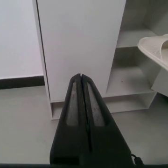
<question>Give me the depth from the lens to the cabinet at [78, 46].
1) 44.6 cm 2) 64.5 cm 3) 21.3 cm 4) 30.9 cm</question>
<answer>1)</answer>
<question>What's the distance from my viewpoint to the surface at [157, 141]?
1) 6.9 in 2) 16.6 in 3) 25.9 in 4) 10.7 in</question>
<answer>3)</answer>
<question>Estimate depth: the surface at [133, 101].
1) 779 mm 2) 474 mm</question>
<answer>1)</answer>
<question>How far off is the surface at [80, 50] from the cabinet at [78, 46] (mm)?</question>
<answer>14 mm</answer>
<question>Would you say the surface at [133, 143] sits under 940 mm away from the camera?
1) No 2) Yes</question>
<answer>2)</answer>
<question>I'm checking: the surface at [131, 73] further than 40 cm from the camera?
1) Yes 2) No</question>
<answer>1)</answer>
